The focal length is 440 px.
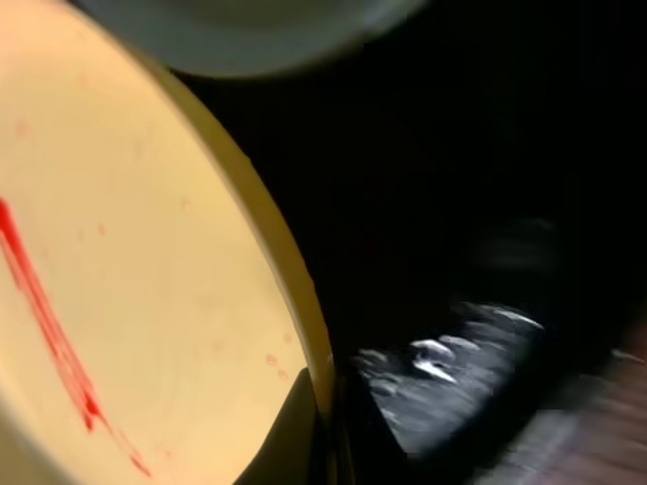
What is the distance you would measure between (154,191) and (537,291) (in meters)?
0.105

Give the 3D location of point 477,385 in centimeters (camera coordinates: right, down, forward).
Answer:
(4.8, 4.5, 13.6)

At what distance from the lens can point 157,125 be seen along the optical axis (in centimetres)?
9.6

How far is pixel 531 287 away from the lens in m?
0.123

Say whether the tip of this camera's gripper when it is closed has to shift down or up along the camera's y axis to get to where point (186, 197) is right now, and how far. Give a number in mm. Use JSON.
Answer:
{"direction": "up", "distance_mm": 45}

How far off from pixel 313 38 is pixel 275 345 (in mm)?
88

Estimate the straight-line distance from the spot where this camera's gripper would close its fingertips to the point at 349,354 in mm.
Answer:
58

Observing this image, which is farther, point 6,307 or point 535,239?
point 6,307

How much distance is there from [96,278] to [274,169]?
0.064 m

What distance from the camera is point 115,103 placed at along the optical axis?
0.325 ft

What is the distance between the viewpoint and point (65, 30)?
0.096 m

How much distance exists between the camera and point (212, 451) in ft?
0.413

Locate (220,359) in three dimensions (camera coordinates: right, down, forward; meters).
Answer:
(-0.026, 0.030, 0.112)

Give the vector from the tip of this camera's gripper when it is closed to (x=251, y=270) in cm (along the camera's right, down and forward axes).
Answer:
(-1.5, -2.8, 0.3)

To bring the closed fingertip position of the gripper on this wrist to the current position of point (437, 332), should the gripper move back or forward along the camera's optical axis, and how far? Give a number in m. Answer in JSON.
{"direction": "forward", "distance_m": 0.042}

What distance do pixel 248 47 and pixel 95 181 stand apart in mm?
60

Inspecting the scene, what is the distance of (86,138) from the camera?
0.108m

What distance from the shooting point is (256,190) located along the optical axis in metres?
0.087

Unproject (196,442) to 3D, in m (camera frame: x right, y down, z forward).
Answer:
(-0.037, 0.059, 0.128)

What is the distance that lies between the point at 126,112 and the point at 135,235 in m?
0.031

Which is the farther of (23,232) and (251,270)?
(23,232)

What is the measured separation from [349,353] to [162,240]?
0.250 ft

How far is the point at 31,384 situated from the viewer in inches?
6.18

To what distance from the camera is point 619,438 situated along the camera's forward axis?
125 millimetres
